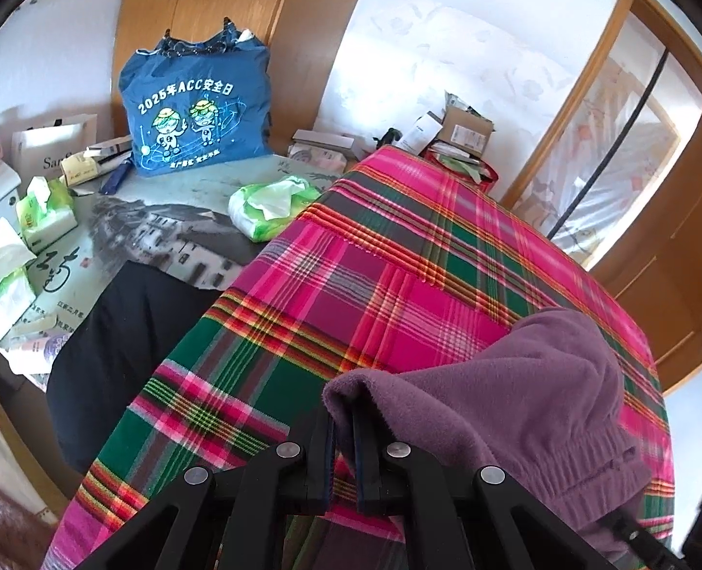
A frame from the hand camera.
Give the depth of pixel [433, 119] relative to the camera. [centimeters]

102 cm

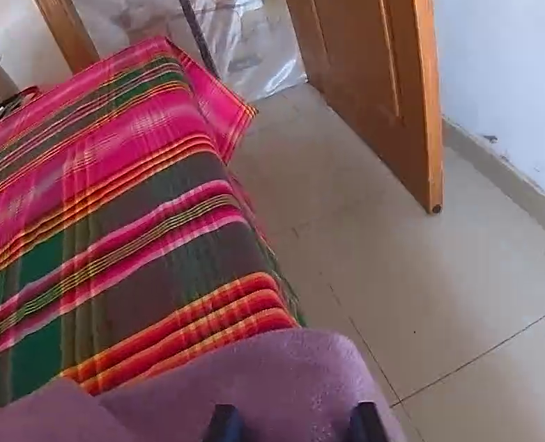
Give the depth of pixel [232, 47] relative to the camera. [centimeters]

175 cm

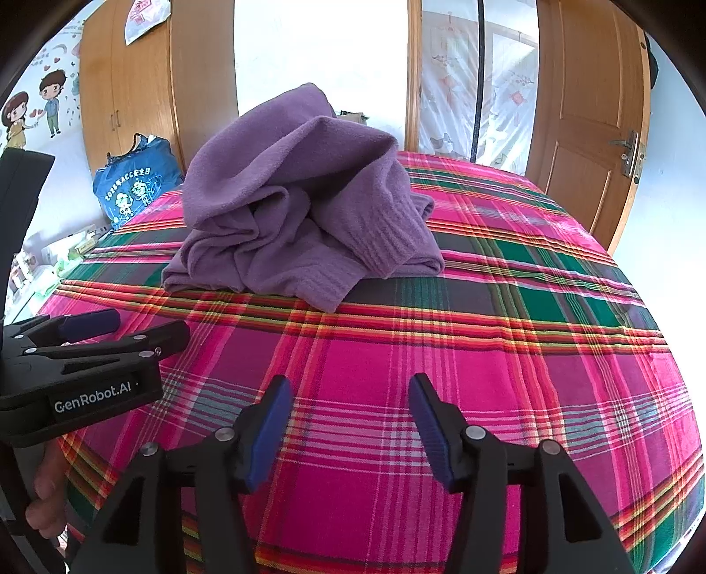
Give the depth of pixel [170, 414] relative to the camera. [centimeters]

11 cm

